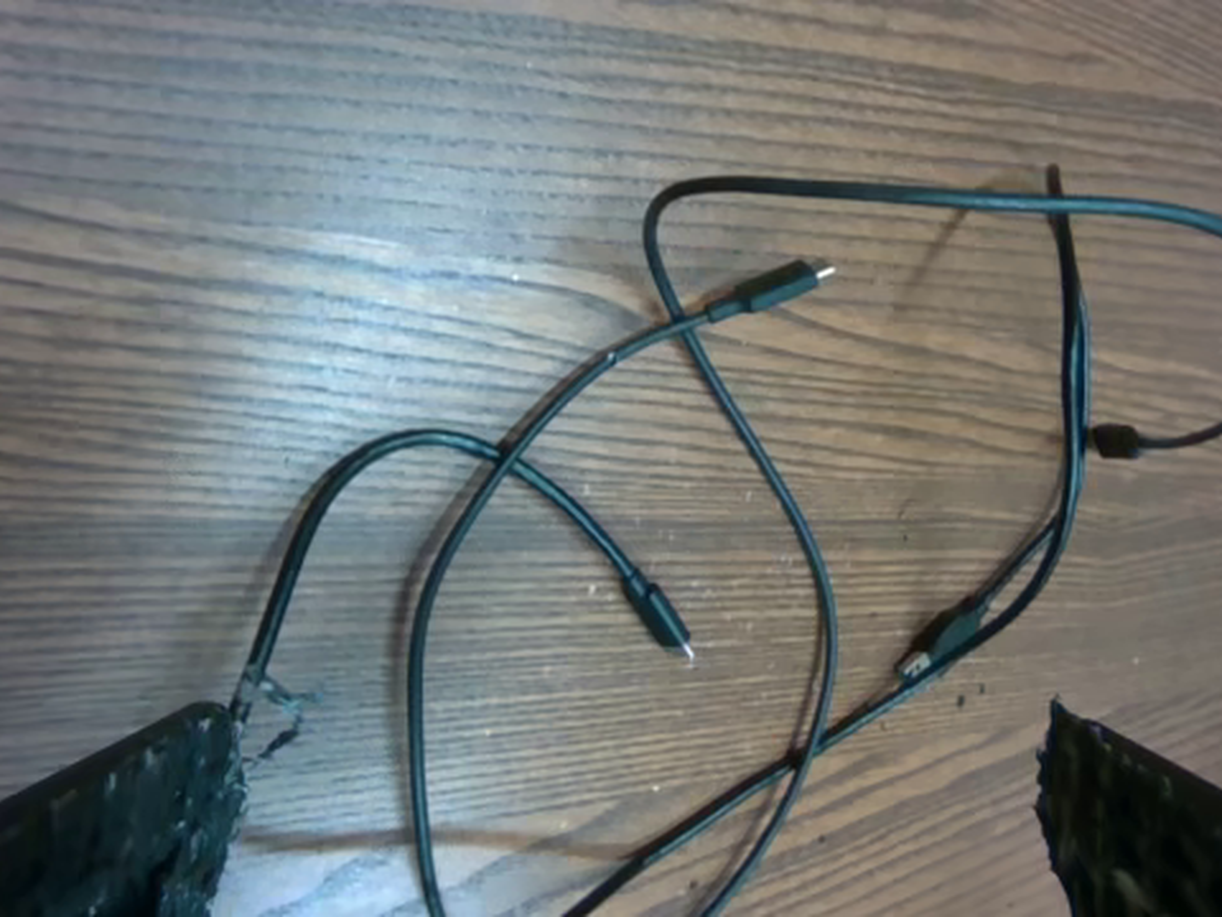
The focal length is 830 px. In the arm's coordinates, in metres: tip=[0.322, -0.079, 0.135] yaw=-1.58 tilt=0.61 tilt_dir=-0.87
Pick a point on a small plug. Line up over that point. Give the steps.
Small plug: at (653, 607)
Going straight down, the gripper lands at: (394, 545)
Error right in the picture ≈ 0.077 m
Error up in the picture ≈ -0.024 m
Picture right, in the arm's axes = (cos(yaw), sin(yaw)) = (cos(-1.58), sin(-1.58)) = (-0.009, -1.000)
Picture up, in the arm's axes = (-sin(yaw), cos(yaw)) = (1.000, -0.009)
Move = error right · picture right + error up · picture up = 0.077 · (-0.009, -1.000) + (-0.024) · (1.000, -0.009) = (-0.025, -0.077) m
Goal = tip + move = (0.322, -0.079) + (-0.025, -0.077) = (0.297, -0.156) m
Distance to move = √((-0.025)² + (-0.077)²) = 0.081 m
Lined up to begin with (within 0.02 m)? 0.081 ≥ 0.02, so no
